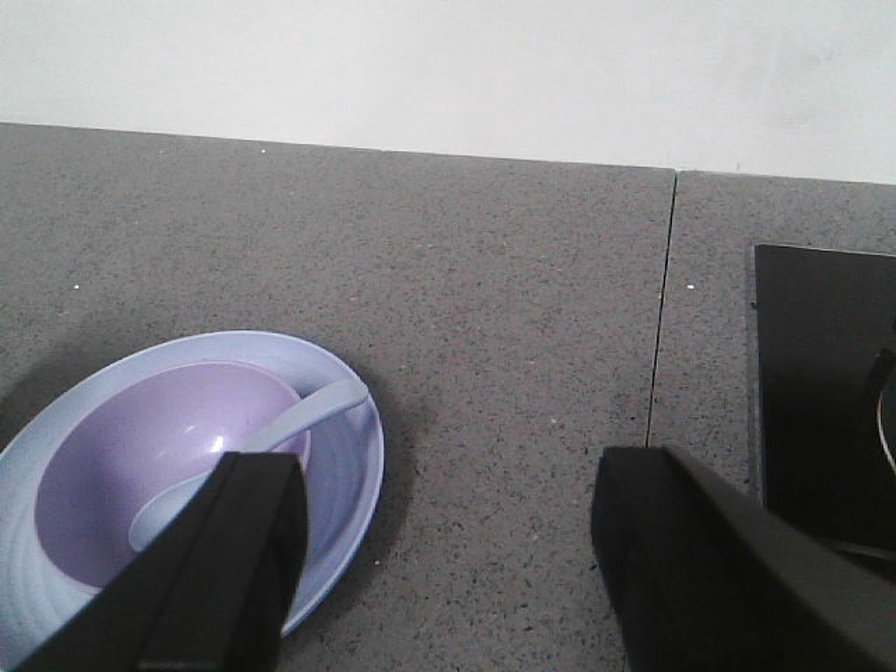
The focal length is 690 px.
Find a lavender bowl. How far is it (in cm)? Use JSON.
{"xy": [165, 427], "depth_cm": 39.8}
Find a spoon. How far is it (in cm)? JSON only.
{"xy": [340, 395], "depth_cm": 34.6}
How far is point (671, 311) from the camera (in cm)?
47.4
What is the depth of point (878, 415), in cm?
38.9
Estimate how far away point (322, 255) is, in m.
0.561
